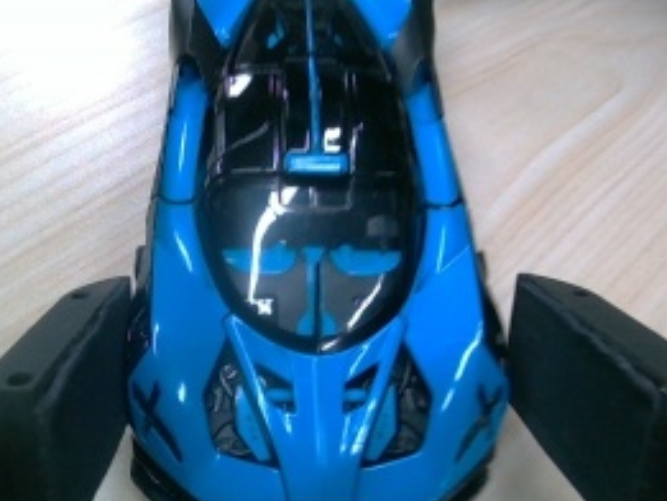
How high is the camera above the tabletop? 0.114 m
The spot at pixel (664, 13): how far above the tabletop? 0.000 m
